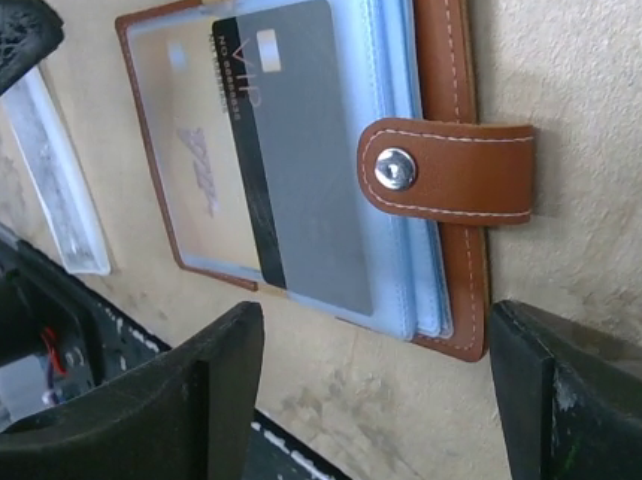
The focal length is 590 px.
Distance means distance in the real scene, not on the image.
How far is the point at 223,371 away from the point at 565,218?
0.080 m

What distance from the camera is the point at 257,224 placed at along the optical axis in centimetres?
19.7

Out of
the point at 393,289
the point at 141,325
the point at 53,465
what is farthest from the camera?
the point at 141,325

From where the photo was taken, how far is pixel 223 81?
0.186m

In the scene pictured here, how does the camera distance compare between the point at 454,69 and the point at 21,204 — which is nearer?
the point at 454,69

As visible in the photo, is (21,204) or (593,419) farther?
(21,204)

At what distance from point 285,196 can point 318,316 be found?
0.051 m

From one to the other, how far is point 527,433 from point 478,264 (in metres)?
0.044

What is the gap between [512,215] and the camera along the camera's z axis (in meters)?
0.122

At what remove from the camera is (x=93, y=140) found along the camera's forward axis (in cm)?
31.0

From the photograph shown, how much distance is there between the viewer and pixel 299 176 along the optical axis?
0.172 meters

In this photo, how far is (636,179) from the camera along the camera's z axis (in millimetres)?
111

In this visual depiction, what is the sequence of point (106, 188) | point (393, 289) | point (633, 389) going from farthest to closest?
1. point (106, 188)
2. point (393, 289)
3. point (633, 389)

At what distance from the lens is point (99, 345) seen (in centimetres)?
39.8

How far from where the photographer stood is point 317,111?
0.158m

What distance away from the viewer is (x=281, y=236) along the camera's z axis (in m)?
0.188

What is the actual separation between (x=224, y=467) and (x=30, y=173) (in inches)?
13.10

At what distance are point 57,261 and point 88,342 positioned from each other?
2.60 inches

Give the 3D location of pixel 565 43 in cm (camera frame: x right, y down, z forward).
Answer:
(4.9, -4.0, 11.4)

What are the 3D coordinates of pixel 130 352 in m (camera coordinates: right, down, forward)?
(-0.113, 0.068, 0.361)

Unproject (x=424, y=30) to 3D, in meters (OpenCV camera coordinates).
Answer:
(0.023, -0.046, 0.129)

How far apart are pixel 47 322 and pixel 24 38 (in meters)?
0.321
